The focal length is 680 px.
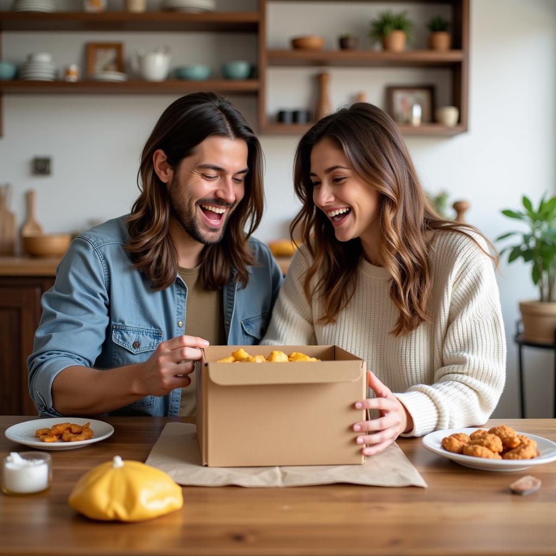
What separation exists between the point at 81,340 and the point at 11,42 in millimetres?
2822

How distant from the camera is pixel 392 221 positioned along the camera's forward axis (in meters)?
1.75

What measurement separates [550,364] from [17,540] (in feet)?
11.8

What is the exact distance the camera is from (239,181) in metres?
1.99

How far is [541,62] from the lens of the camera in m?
3.86

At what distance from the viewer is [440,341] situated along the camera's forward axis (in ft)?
5.41

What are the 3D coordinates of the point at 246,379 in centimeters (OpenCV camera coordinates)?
(-5, 17, 111)

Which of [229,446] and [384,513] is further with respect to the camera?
[229,446]

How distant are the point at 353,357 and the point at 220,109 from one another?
39.2 inches

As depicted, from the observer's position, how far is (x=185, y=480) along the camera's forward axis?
1.09 metres

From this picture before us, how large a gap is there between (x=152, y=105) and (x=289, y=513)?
3.25 meters

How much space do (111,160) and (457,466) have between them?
3.15 metres

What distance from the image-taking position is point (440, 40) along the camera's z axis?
11.9 feet

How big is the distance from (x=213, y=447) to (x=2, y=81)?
10.1 feet

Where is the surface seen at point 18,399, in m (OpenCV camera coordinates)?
(-1.25, 0.59, 3.26)

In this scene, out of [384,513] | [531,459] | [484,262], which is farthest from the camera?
[484,262]

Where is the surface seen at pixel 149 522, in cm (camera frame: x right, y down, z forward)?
(-18, 34, 94)

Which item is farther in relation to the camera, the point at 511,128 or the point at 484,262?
the point at 511,128

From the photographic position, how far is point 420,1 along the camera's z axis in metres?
3.75

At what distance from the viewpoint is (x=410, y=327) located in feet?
5.52

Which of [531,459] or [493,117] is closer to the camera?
[531,459]

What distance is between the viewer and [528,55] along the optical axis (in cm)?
386

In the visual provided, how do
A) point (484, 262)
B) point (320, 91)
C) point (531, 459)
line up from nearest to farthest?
point (531, 459)
point (484, 262)
point (320, 91)
